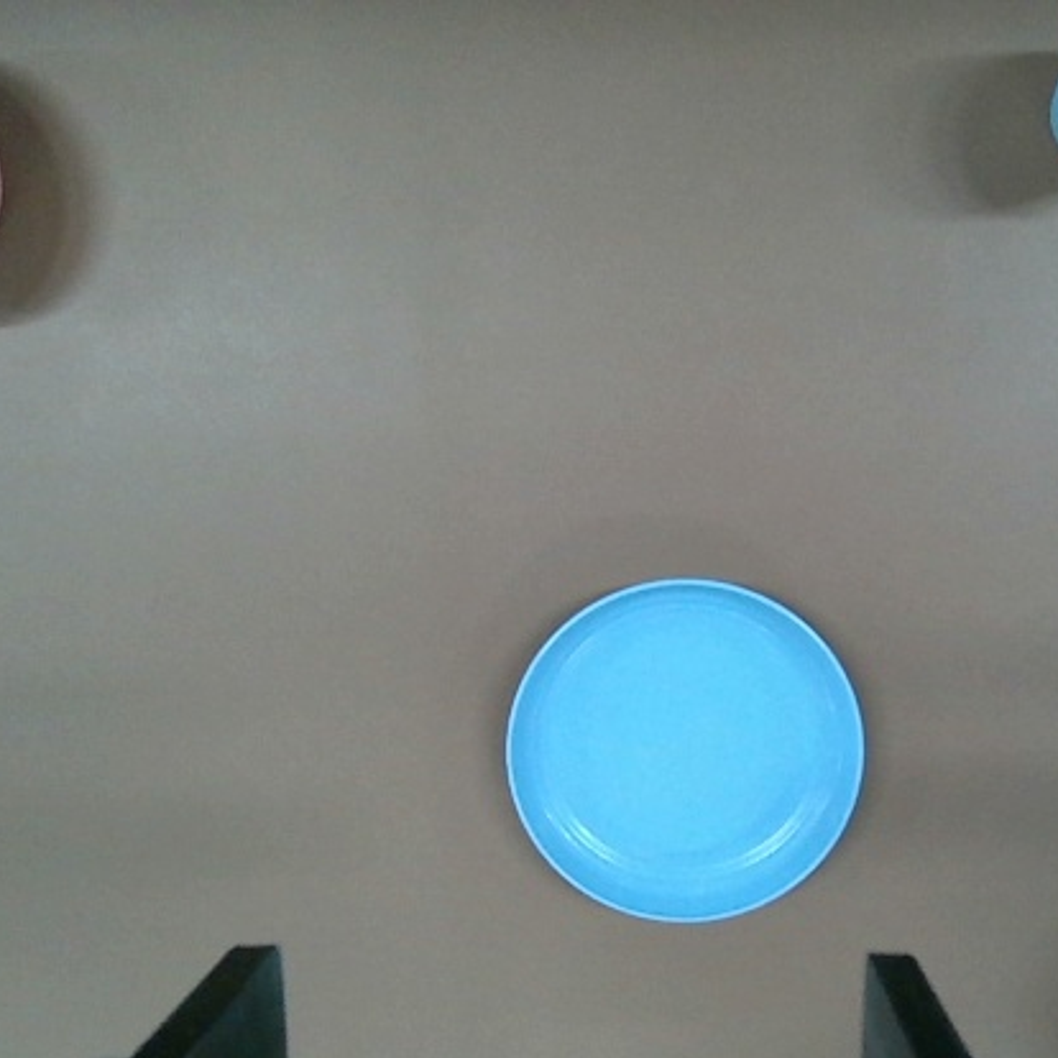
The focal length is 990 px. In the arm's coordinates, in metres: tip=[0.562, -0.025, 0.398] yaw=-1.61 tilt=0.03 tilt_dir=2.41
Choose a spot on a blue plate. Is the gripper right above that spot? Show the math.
Blue plate: at (688, 750)
Spot straight below the gripper: (637, 624)
Gap right in the picture ≈ 0.029 m
Gap up in the picture ≈ -0.074 m
Picture right, in the arm's axes = (cos(yaw), sin(yaw)) = (cos(-1.61), sin(-1.61)) = (-0.039, -0.999)
Picture up, in the arm's axes = (-sin(yaw), cos(yaw)) = (0.999, -0.039)
Move = gap right × picture right + gap up × picture up = 0.029 × (-0.039, -0.999) + (-0.074) × (0.999, -0.039) = (-0.075, -0.026) m
New position = tip + move = (0.562, -0.025) + (-0.075, -0.026) = (0.487, -0.051) m
Length of the move = √((-0.075)² + (-0.026)²) = 0.079 m
Lined up (within 0.02 m)? 0.079 ≥ 0.02, so no
